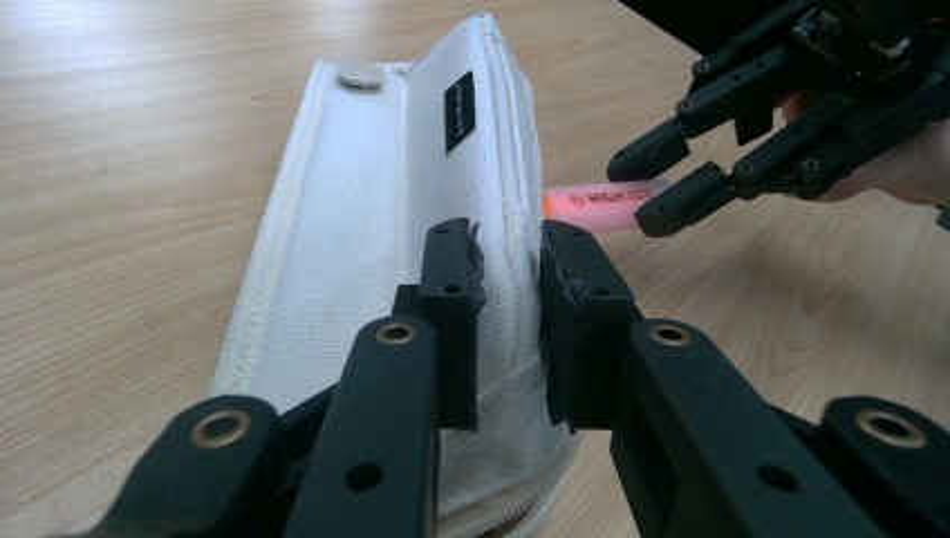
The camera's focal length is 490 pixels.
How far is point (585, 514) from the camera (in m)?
0.171
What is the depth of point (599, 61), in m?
0.435
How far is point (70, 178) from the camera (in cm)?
19.9
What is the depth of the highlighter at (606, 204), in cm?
22.9
